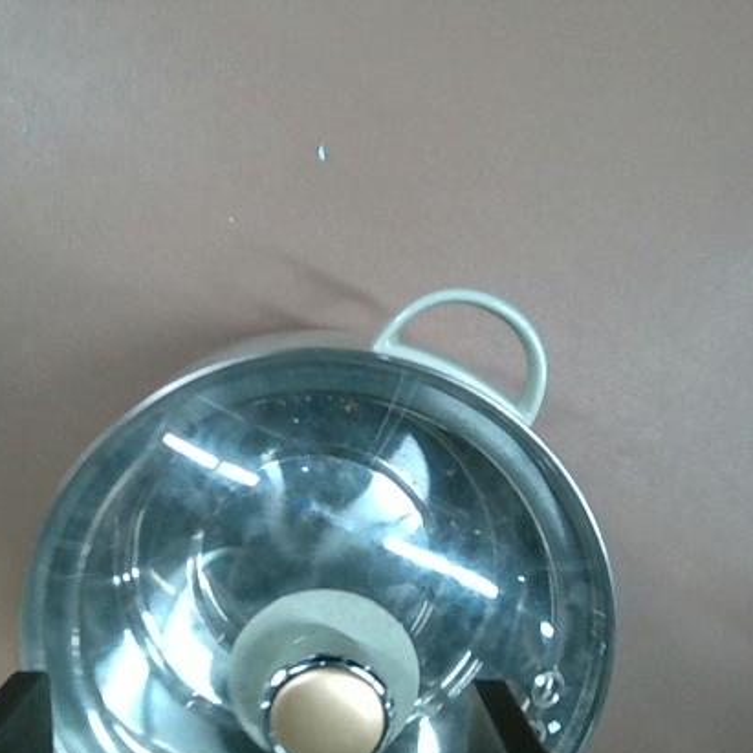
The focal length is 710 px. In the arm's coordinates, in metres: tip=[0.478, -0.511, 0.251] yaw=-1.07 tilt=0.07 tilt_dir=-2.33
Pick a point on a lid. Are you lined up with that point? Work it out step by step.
Lid: pixel (266, 480)
Spot straight below the gripper: (279, 486)
Gap right in the image: about -0.004 m
Gap up in the image: about 0.020 m
Image right, in the arm's axes = (cos(yaw), sin(yaw)) = (cos(-1.07), sin(-1.07)) = (0.480, -0.877)
Image up, in the arm's axes = (-sin(yaw), cos(yaw)) = (0.877, 0.480)
Move = gap right * image right + gap up * image up = -0.004 * (0.480, -0.877) + 0.020 * (0.877, 0.480) = (0.016, 0.013) m
Goal = tip + move = (0.478, -0.511) + (0.016, 0.013) = (0.494, -0.498) m
Length of the move = sqrt(0.016^2 + 0.013^2) = 0.021 m
Lined up (within 0.02 m)? 0.021 >= 0.02, so no
